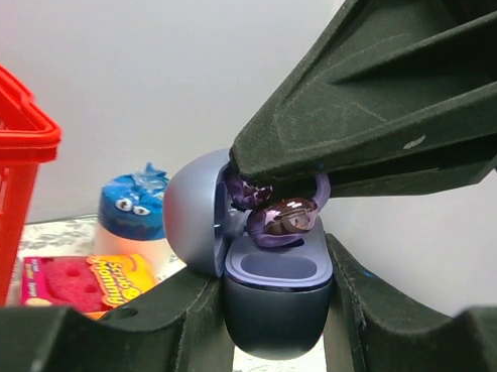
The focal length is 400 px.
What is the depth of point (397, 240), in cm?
76.7
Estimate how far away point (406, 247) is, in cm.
75.5
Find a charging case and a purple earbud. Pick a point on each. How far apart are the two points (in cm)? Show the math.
Charging case: pixel (276, 290), depth ≈ 8.7 cm
Purple earbud: pixel (278, 224), depth ≈ 10.4 cm
Gap in the image plane ≈ 1.3 cm
Depth gap = 10.4 - 8.7 = 1.7 cm
Straight-line distance = √(gap in the image plane² + depth gap²) = √(1.3² + 1.7²) = 2.1 cm
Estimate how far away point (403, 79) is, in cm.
10.8
